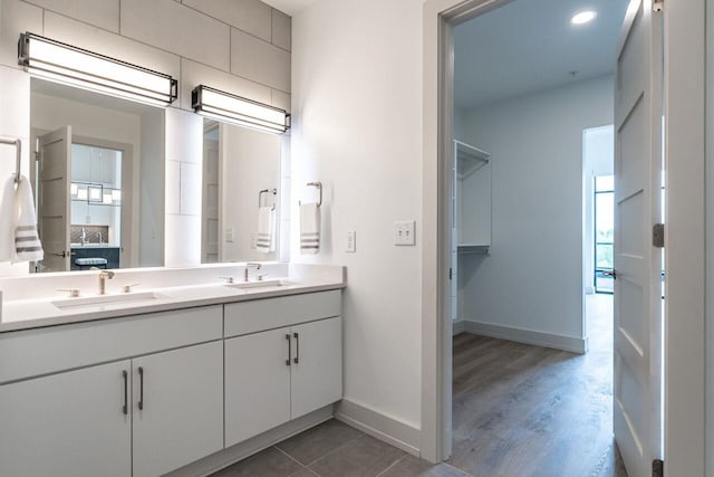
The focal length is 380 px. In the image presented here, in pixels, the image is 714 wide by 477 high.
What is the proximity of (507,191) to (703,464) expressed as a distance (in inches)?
132

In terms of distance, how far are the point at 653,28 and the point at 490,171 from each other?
306 cm

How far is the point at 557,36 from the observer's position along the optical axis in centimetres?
288

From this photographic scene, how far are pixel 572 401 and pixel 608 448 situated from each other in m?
0.59

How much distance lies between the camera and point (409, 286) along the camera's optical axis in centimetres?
199

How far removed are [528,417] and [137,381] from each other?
7.13 ft

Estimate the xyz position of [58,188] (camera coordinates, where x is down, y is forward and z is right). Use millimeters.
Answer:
(-239, 1797, -1421)

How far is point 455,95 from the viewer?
4.14 metres

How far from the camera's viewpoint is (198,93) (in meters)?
2.18

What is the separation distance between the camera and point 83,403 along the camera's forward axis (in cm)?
137

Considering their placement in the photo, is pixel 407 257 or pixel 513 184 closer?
pixel 407 257

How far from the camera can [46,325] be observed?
129 centimetres

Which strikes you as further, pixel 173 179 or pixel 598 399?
pixel 598 399

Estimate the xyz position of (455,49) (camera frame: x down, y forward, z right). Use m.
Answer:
(-1.54, 3.08, 0.81)

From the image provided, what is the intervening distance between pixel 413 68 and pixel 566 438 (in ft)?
7.12

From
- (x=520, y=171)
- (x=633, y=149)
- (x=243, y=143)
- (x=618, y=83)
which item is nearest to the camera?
(x=633, y=149)

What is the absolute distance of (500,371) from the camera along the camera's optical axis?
3.16 metres

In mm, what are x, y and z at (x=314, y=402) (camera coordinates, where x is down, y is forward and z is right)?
(932, 2145, -244)

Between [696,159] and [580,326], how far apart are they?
2.98m

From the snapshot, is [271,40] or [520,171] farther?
[520,171]

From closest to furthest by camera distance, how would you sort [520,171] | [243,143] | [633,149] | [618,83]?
[633,149], [618,83], [243,143], [520,171]

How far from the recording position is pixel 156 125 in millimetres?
2102

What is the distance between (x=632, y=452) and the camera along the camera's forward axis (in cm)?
165
